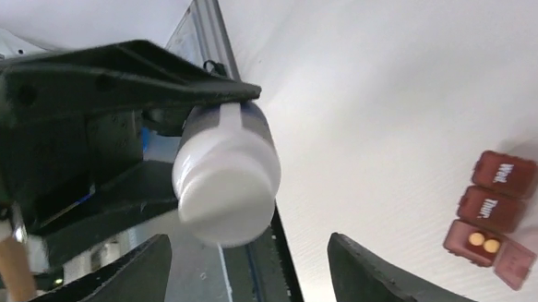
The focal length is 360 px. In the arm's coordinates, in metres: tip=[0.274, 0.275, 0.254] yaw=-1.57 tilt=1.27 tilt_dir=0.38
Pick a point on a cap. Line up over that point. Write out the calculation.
Cap: pixel (226, 199)
Spot straight below the gripper: (255, 241)
Gap right in the picture ≈ 0.001 m
Gap up in the picture ≈ 0.016 m
Picture right, in the arm's axes = (cos(yaw), sin(yaw)) = (cos(-1.57), sin(-1.57)) = (0.001, -1.000)
Picture up, in the arm's axes = (-sin(yaw), cos(yaw)) = (1.000, 0.001)
Move = gap right × picture right + gap up × picture up = 0.001 × (0.001, -1.000) + 0.016 × (1.000, 0.001) = (0.016, -0.001) m
Goal = tip + move = (0.274, 0.275) + (0.016, -0.001) = (0.290, 0.274) m
Length of the move = √(0.016² + (-0.001)²) = 0.016 m
Already lined up (within 0.02 m)? 0.016 < 0.02, so yes
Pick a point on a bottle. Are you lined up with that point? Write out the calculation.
Bottle: pixel (226, 170)
Spot straight below the gripper: (255, 241)
Gap right in the picture ≈ 0.008 m, ignoring height (the point only appears left of the landing spot because of the viewpoint)
Gap up in the picture ≈ 0.026 m
Picture right, in the arm's axes = (cos(yaw), sin(yaw)) = (cos(-1.57), sin(-1.57)) = (0.001, -1.000)
Picture up, in the arm's axes = (-sin(yaw), cos(yaw)) = (1.000, 0.001)
Move = gap right × picture right + gap up × picture up = 0.008 × (0.001, -1.000) + 0.026 × (1.000, 0.001) = (0.026, -0.008) m
Goal = tip + move = (0.274, 0.275) + (0.026, -0.008) = (0.300, 0.267) m
Length of the move = √(0.026² + (-0.008)²) = 0.027 m
Lined up (within 0.02 m)? 0.027 ≥ 0.02, so no
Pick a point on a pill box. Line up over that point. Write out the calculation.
Pill box: pixel (497, 211)
Spot straight below the gripper: (255, 241)
Gap right in the picture ≈ 0.032 m
Gap up in the picture ≈ 0.031 m
Picture right, in the arm's axes = (cos(yaw), sin(yaw)) = (cos(-1.57), sin(-1.57)) = (0.001, -1.000)
Picture up, in the arm's axes = (-sin(yaw), cos(yaw)) = (1.000, 0.001)
Move = gap right × picture right + gap up × picture up = 0.032 × (0.001, -1.000) + 0.031 × (1.000, 0.001) = (0.031, -0.032) m
Goal = tip + move = (0.274, 0.275) + (0.031, -0.032) = (0.305, 0.243) m
Length of the move = √(0.031² + (-0.032)²) = 0.045 m
Already lined up (within 0.02 m)? 0.045 ≥ 0.02, so no
